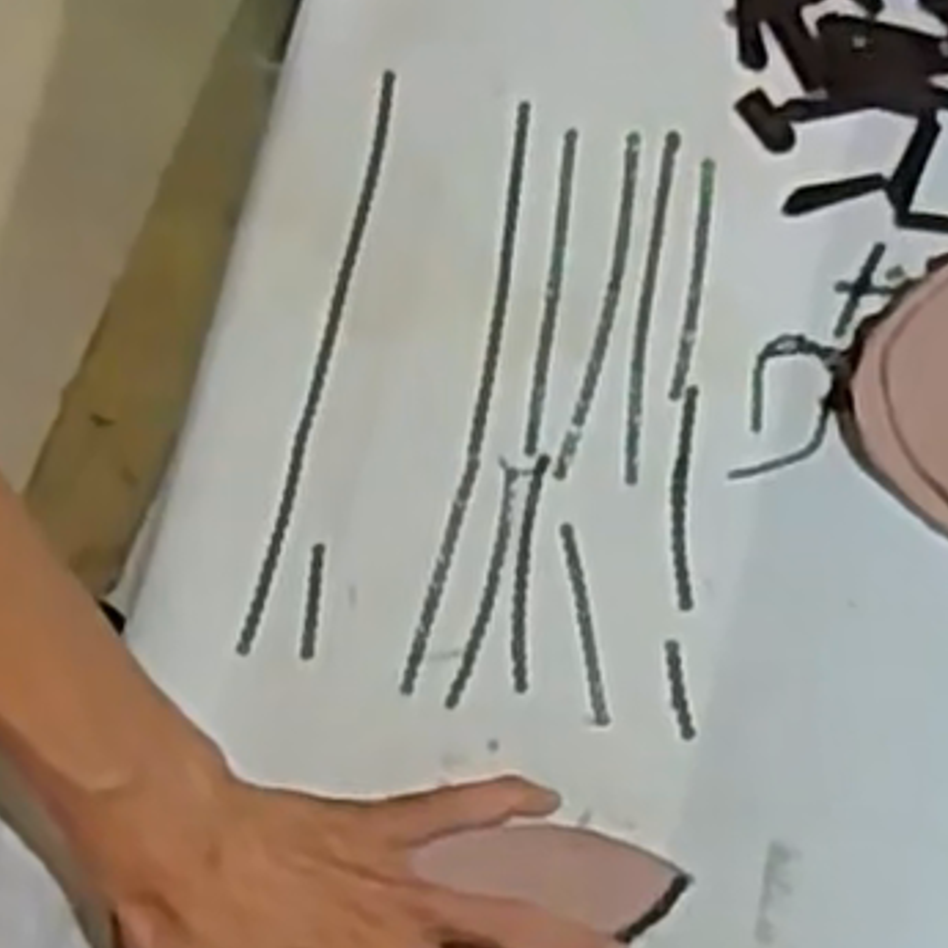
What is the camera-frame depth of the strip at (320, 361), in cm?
69.3
